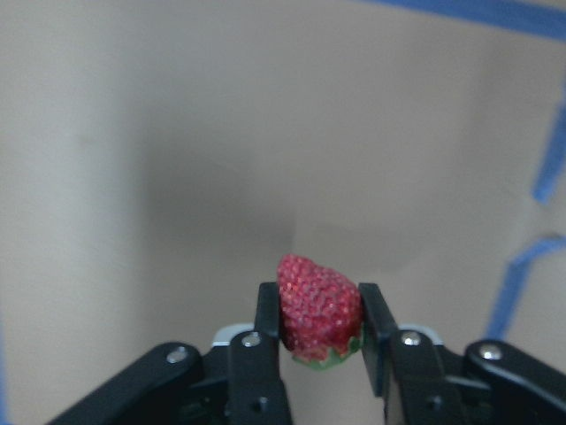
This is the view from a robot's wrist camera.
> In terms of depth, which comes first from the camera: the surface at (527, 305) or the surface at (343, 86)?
surface at (343, 86)
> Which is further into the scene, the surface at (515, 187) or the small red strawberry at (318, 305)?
surface at (515, 187)
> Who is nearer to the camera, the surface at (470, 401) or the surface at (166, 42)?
surface at (470, 401)
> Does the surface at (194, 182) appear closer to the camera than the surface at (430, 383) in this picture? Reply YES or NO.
NO.
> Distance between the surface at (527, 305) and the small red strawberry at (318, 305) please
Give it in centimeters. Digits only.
10.8
